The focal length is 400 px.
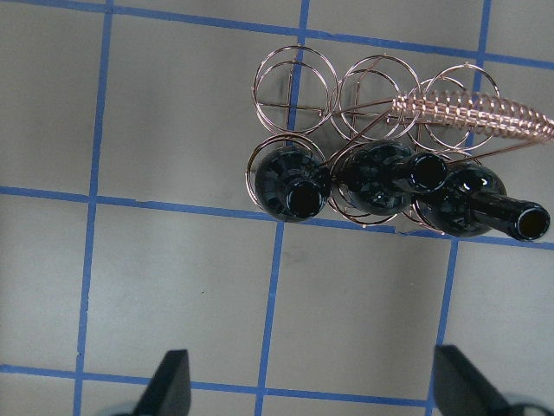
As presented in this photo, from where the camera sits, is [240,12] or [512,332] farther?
[512,332]

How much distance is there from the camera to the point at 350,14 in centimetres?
50.6

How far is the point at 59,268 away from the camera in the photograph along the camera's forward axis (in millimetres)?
520

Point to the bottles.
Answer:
(291,182)

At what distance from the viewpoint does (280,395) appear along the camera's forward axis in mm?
546

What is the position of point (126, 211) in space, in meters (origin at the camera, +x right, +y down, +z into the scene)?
(-0.201, 0.007, 0.517)

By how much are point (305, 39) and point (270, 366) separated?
1.417 ft

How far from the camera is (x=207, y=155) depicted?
0.514 meters

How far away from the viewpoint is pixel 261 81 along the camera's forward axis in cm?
51.0

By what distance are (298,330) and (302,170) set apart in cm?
28.0

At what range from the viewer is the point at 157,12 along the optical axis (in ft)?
1.630

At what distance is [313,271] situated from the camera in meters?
0.533

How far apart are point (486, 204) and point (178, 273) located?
377 millimetres

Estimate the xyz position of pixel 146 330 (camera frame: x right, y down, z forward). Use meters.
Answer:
(-0.180, 0.166, 0.532)

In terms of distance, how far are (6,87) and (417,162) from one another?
50.6cm

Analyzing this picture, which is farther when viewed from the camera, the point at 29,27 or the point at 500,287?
the point at 500,287

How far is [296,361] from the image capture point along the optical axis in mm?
543
